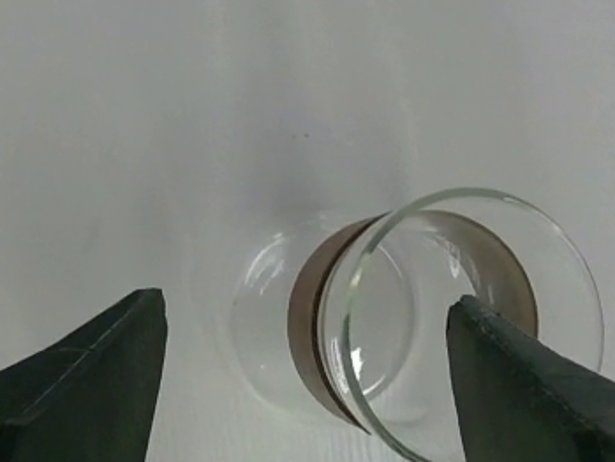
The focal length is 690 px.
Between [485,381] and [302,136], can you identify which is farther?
[302,136]

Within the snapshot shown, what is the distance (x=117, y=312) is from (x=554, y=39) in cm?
28.2

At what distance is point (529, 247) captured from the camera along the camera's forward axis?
187mm

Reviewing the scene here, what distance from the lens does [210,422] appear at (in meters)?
0.278

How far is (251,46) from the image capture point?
29.6 centimetres

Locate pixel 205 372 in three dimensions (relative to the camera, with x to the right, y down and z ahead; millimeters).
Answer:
(-41, 57, 279)

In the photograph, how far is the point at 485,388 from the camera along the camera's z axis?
0.119 metres

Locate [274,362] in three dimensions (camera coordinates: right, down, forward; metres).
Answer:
(-0.014, 0.054, 0.287)

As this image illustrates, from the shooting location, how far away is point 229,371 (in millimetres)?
281

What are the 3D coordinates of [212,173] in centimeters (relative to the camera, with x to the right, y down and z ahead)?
(-4.0, -2.4, 28.7)

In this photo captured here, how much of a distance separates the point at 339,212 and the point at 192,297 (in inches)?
2.85

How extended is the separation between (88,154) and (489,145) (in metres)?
0.179

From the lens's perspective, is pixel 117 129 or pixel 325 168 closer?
pixel 117 129

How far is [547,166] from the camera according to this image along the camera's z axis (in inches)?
12.96

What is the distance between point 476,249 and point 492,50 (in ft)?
0.546

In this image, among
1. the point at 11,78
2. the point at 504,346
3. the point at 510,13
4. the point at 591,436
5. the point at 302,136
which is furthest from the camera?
the point at 510,13

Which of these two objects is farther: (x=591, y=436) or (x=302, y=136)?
(x=302, y=136)

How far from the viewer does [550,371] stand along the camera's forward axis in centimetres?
10.0

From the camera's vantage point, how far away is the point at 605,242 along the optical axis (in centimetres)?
33.4

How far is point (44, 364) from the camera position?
0.101 m

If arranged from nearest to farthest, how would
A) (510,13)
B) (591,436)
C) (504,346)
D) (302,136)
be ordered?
(591,436)
(504,346)
(302,136)
(510,13)

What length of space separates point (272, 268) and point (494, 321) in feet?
0.565

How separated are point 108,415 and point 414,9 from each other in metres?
0.259
